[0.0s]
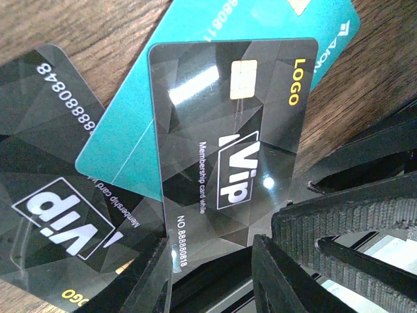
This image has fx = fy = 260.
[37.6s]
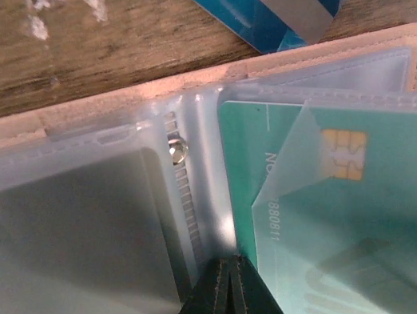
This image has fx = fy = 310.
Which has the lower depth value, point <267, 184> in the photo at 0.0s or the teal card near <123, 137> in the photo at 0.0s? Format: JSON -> {"answer": "teal card near <123, 137> in the photo at 0.0s"}
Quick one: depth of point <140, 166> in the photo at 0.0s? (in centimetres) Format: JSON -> {"answer_cm": 7.6}
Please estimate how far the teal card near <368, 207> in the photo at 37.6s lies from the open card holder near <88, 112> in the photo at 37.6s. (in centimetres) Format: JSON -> {"answer_cm": 5.7}
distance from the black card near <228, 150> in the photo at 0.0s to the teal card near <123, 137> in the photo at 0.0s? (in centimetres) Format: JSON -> {"answer_cm": 3.4}
